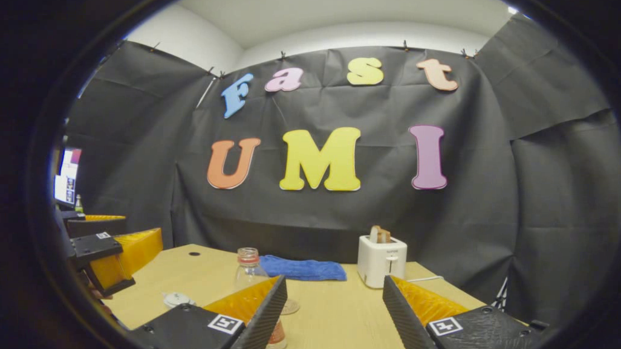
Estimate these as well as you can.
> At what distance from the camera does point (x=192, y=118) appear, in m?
about 1.238 m
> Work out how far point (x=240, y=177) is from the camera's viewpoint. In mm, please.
about 951 mm
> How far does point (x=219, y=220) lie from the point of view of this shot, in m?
about 0.928 m
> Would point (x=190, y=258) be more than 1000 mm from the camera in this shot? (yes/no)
no
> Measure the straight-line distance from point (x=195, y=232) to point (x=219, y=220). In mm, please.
about 235 mm
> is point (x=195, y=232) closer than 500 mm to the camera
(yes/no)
no
